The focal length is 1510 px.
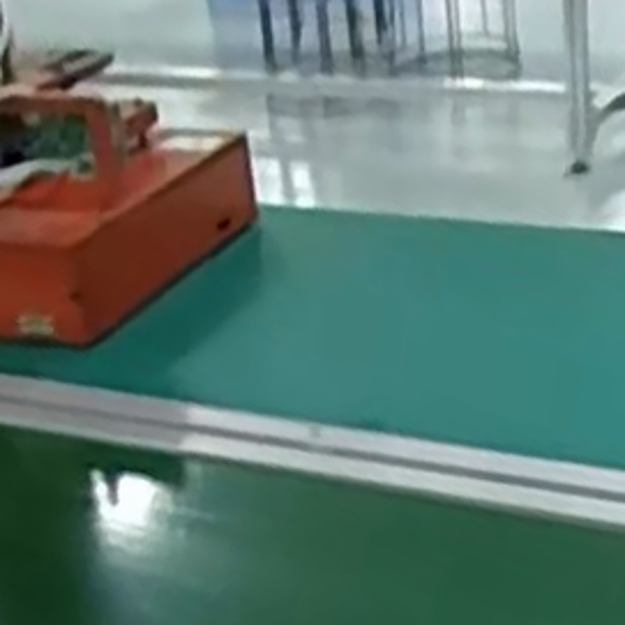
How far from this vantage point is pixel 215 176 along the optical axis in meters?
0.975

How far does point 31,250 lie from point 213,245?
0.132 m

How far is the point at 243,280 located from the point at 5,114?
19.4cm

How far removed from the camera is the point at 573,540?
1.136 m

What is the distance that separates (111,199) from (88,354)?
105 mm

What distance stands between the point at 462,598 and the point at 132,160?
1.292 ft

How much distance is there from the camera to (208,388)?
101.1 centimetres

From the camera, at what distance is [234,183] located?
0.998 metres

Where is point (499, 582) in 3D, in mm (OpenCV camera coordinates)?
(138, 199, 1100)

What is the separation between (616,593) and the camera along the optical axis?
1.162m

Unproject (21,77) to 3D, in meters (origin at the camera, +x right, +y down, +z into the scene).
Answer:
(-0.189, -0.152, 1.012)

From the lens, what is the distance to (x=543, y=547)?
1.118 m

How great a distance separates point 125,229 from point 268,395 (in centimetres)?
19.2

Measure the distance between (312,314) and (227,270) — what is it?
0.084 m

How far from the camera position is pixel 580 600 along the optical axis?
1135 millimetres

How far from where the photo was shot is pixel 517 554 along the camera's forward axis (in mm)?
1107

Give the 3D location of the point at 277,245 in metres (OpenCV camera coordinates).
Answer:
(-0.024, -0.046, 1.051)

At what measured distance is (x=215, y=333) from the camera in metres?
1.012
